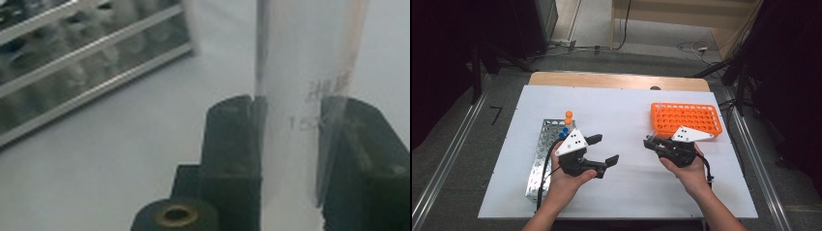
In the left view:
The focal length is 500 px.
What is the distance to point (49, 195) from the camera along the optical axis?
283 millimetres

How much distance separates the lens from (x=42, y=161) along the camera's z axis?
305mm

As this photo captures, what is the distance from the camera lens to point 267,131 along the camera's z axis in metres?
0.082

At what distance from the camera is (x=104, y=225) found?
259 millimetres

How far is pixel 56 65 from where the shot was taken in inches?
12.25

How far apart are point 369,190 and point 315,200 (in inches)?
0.69

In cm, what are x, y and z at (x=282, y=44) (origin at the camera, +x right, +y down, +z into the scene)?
(1.1, -1.0, 7.0)

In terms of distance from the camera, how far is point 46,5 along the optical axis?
299 millimetres

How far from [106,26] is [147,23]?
0.026m

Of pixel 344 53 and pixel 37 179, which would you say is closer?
pixel 344 53

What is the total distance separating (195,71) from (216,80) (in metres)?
0.020

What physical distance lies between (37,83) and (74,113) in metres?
0.030

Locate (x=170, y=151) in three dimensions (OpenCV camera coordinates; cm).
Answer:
(-1.9, 2.2, 29.2)

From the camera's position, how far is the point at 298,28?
67 mm

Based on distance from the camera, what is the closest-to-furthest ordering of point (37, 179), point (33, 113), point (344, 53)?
1. point (344, 53)
2. point (37, 179)
3. point (33, 113)

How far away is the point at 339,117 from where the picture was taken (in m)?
0.079

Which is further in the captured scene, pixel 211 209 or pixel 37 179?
pixel 37 179

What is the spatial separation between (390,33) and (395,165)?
0.296m

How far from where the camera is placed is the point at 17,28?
287 mm

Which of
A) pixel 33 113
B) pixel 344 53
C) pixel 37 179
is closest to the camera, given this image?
pixel 344 53

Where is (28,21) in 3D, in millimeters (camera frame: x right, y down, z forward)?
(-97, -52, 290)

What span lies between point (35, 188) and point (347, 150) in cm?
24.0

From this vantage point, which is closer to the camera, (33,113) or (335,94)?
(335,94)
